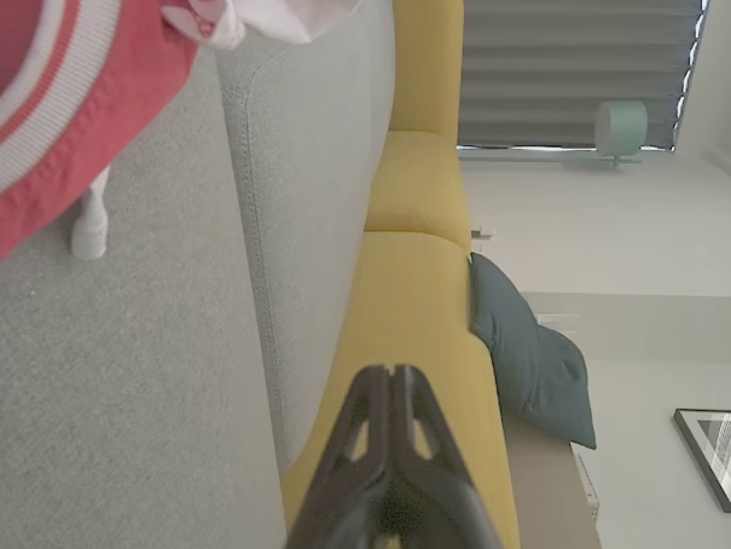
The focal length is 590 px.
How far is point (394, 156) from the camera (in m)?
2.36
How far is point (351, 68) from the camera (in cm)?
112.5
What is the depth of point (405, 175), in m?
2.16
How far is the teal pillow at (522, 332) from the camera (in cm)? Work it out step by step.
Physical size ≈ 46.1 cm
Edge pixels: (498, 269), (563, 438)
Size in the image = √((563 − 498)² + (438 − 269)²) = 181 px
Depth = focal length × physical size / size in the image = 590 × 46.1 / 181 = 150.3 cm
